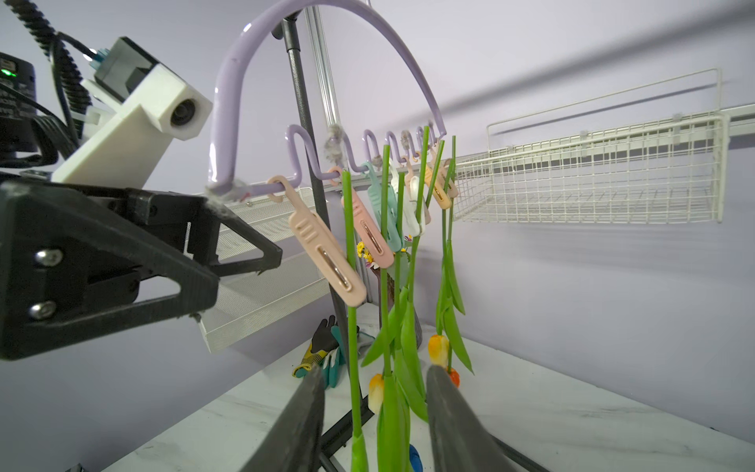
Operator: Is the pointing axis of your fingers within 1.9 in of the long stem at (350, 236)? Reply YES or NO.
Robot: YES
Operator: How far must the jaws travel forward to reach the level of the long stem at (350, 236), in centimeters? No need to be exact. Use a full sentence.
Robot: To be level with the long stem at (350, 236), the gripper must still advance 5 cm.
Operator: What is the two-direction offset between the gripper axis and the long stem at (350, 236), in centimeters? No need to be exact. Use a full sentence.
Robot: Aligning the claw with the long stem at (350, 236) in gripper coordinates takes 1 cm left and 3 cm up.
